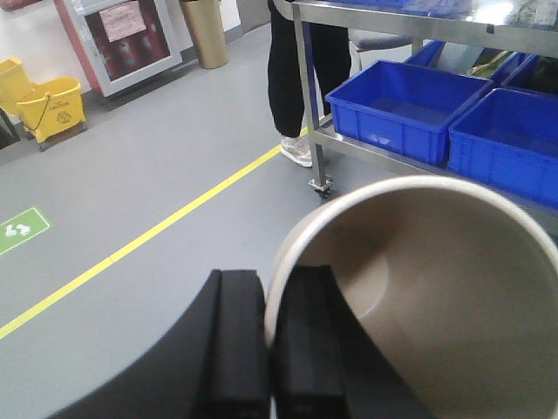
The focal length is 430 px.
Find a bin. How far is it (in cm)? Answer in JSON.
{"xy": [202, 15], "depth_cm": 320.5}
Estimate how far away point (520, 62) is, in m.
1.571
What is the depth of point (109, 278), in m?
1.775
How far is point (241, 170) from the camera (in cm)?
223.1
